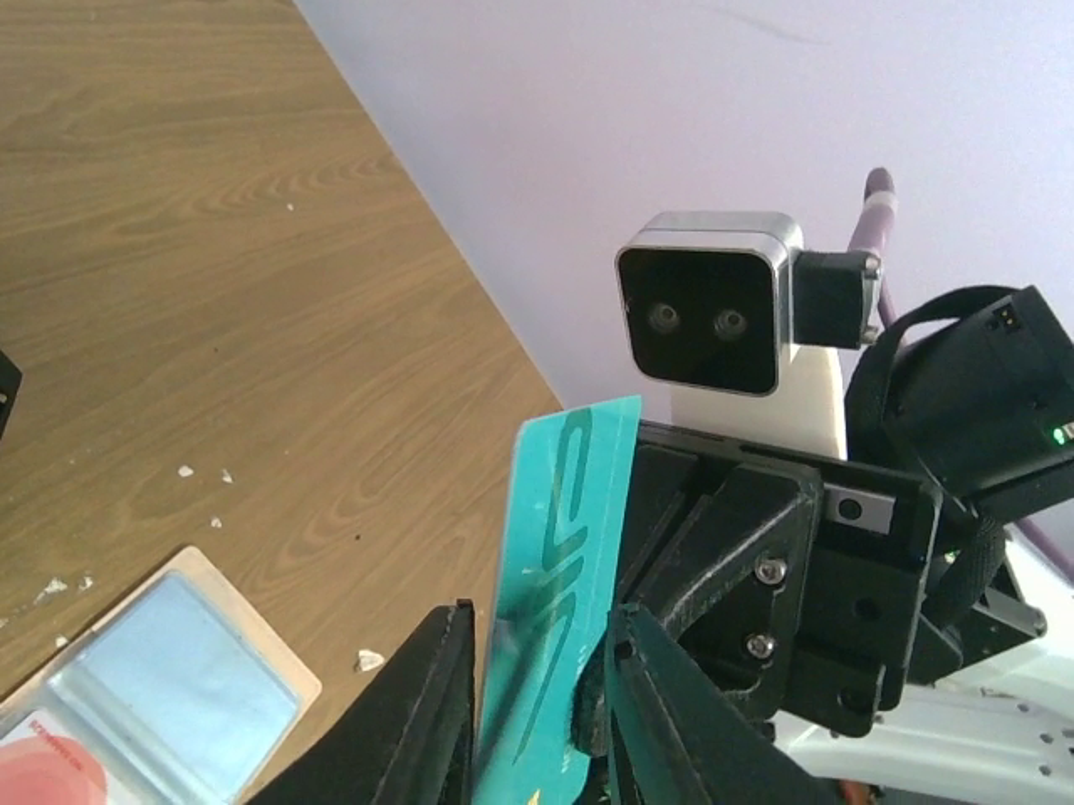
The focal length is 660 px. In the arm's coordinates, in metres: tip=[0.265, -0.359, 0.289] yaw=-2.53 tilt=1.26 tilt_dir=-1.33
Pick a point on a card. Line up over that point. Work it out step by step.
Card: pixel (563, 555)
Where the gripper would land: (519, 651)
Offset right in the image ≈ 0.005 m
Offset up in the image ≈ 0.015 m
Image right, in the arm's axes = (cos(yaw), sin(yaw)) = (cos(-2.53), sin(-2.53)) = (-0.819, -0.574)
Image up, in the arm's axes = (-sin(yaw), cos(yaw)) = (0.574, -0.819)
Move = offset right × image right + offset up × image up = 0.005 × (-0.819, -0.574) + 0.015 × (0.574, -0.819) = (0.005, -0.015) m
Goal = tip + move = (0.265, -0.359) + (0.005, -0.015) = (0.270, -0.374) m
Distance to move = √(0.005² + (-0.015)²) = 0.016 m
Lined up before the move (within 0.02 m)? 0.016 < 0.02, so yes
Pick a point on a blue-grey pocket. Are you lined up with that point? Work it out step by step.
Blue-grey pocket: pixel (168, 671)
Where the gripper would land: (519, 651)
Offset right in the image ≈ 0.046 m (measured in the arm's xy plane; from this camera angle, the point appears left of the landing spot)
Offset up in the image ≈ 0.053 m (measured in the arm's xy plane; from this camera angle, the point appears below the landing spot)
Image right, in the arm's axes = (cos(yaw), sin(yaw)) = (cos(-2.53), sin(-2.53)) = (-0.819, -0.574)
Image up, in the arm's axes = (-sin(yaw), cos(yaw)) = (0.574, -0.819)
Move = offset right × image right + offset up × image up = 0.046 × (-0.819, -0.574) + 0.053 × (0.574, -0.819) = (-0.007, -0.070) m
Goal = tip + move = (0.265, -0.359) + (-0.007, -0.070) = (0.258, -0.429) m
Distance to move = √((-0.007)² + (-0.070)²) = 0.070 m
Lined up (within 0.02 m)? 0.070 ≥ 0.02, so no
